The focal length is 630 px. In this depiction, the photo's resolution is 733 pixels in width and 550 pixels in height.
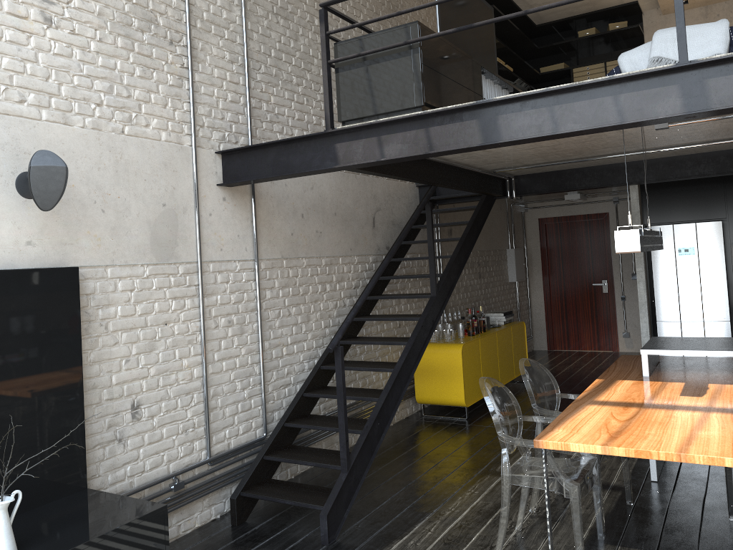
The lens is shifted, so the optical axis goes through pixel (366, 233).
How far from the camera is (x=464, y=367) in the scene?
6.43 meters

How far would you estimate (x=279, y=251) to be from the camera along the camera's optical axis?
16.5 ft

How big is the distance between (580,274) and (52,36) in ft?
29.0

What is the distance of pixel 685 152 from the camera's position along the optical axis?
578 cm

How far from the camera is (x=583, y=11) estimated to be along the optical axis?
9.76 metres

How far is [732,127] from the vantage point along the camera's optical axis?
460 cm

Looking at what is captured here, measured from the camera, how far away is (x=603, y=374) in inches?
182

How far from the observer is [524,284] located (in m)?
10.5

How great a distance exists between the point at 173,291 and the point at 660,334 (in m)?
5.45

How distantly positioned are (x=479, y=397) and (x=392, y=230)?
6.53 ft

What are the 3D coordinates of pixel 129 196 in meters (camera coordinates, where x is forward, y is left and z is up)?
(3.83, 1.43, 0.22)

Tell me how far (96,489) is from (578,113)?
130 inches

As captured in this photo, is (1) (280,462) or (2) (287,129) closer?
(1) (280,462)

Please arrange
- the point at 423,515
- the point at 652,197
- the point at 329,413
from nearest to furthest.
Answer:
the point at 423,515, the point at 329,413, the point at 652,197

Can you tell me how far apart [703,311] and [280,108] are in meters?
4.99

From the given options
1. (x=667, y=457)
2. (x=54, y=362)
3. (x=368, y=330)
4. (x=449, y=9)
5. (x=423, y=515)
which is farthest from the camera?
(x=368, y=330)

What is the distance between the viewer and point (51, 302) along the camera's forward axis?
3254 mm

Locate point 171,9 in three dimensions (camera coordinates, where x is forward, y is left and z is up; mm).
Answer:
(4234, 1304, 1497)

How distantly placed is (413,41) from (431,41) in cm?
25

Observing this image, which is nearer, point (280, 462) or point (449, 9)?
point (280, 462)

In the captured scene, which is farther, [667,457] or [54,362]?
[54,362]

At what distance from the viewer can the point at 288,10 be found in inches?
212

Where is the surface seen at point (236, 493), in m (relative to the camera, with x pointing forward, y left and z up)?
(4.15, 0.85, -1.70)
